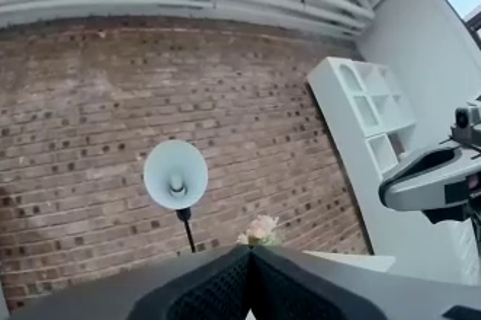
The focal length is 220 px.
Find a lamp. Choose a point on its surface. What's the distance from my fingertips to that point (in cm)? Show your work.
Where the fingertips would meet: at (260, 240), depth ~ 11.0 cm
Lamp: at (175, 168), depth ~ 50.6 cm
Ahead = object depth - fingertip depth = 50.6 - 11.0 = 39.6 cm
Right of the fingertips ~ -17.5 cm
Down from the fingertips ~ 1.5 cm
Straight-line distance = sqrt(ahead**2 + right**2 + down**2) = sqrt(39.6**2 + (-17.5)**2 + 1.5**2) = 43.3 cm
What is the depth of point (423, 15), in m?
1.776
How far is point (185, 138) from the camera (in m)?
1.195
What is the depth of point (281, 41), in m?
1.918
